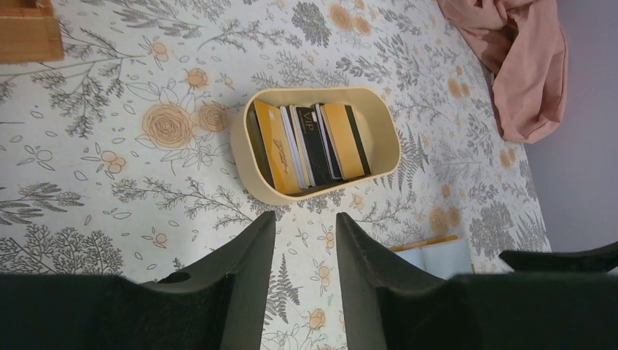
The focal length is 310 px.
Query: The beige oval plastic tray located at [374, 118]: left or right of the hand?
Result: Pretty sure it's right.
